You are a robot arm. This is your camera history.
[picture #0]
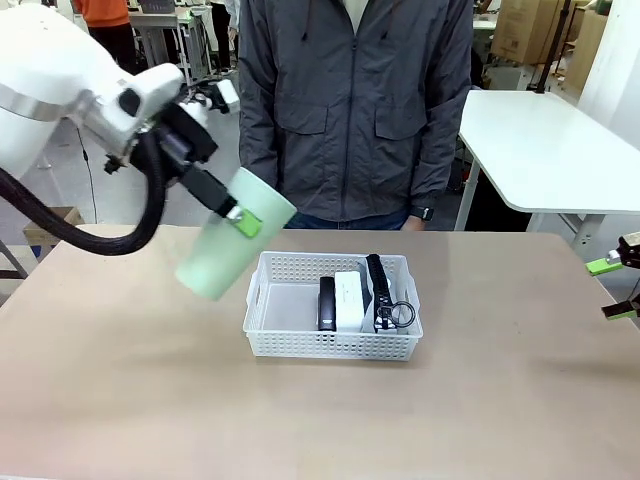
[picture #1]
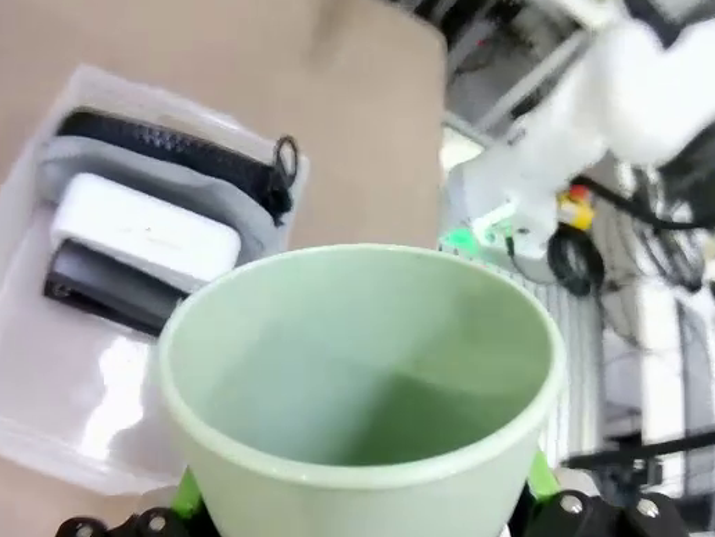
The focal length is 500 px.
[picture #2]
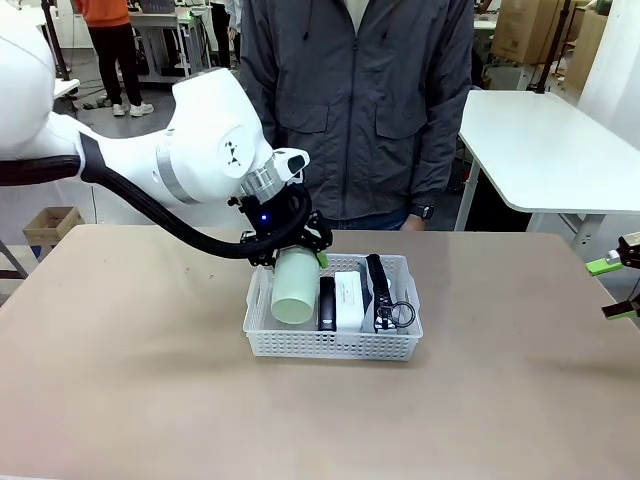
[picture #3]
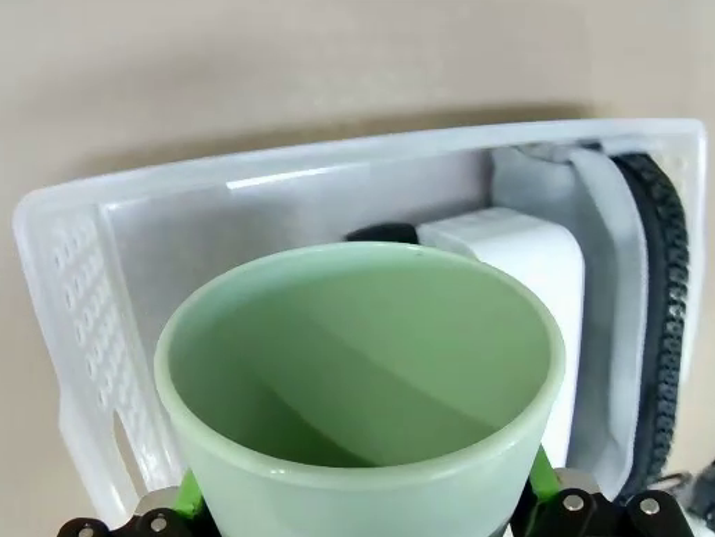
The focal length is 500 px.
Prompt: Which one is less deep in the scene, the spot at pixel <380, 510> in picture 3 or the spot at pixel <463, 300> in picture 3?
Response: Weighing the spot at pixel <380, 510> in picture 3 against the spot at pixel <463, 300> in picture 3 for camera distance, the nearer is the spot at pixel <380, 510> in picture 3.

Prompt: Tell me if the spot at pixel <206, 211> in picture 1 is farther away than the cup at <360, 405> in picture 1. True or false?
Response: true

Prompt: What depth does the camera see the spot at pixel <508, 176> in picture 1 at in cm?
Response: The camera sees the spot at pixel <508, 176> in picture 1 at a depth of 71.3 centimeters.

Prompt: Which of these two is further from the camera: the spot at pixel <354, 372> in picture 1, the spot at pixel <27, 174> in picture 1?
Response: Of the two, the spot at pixel <354, 372> in picture 1 and the spot at pixel <27, 174> in picture 1, the farther is the spot at pixel <27, 174> in picture 1.

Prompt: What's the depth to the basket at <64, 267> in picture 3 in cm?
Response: The range from the camera to the basket at <64, 267> in picture 3 is 13.2 centimeters.

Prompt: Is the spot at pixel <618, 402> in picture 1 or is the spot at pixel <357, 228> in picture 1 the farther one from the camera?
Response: Between the spot at pixel <357, 228> in picture 1 and the spot at pixel <618, 402> in picture 1, the one that lies farther from the camera is the spot at pixel <618, 402> in picture 1.

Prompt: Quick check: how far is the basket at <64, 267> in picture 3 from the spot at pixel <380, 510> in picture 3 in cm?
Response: The basket at <64, 267> in picture 3 and the spot at pixel <380, 510> in picture 3 sit about 11.7 centimeters from each other.

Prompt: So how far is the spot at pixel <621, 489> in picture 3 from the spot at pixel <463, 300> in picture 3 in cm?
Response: distance from the spot at pixel <621, 489> in picture 3 to the spot at pixel <463, 300> in picture 3 is roughly 17.2 centimeters

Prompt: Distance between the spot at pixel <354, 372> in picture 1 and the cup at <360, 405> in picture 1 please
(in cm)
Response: The distance from the spot at pixel <354, 372> in picture 1 to the cup at <360, 405> in picture 1 is 1.1 centimeters.

